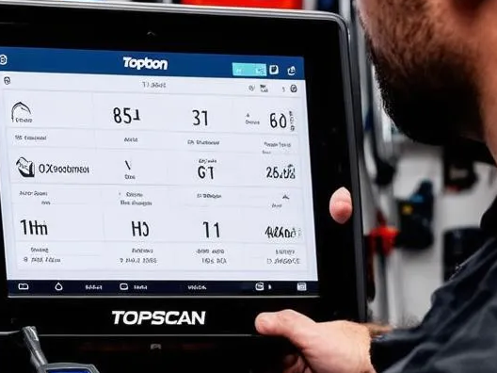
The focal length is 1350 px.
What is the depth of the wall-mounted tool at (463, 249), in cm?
562.7
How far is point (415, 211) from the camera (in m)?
5.734
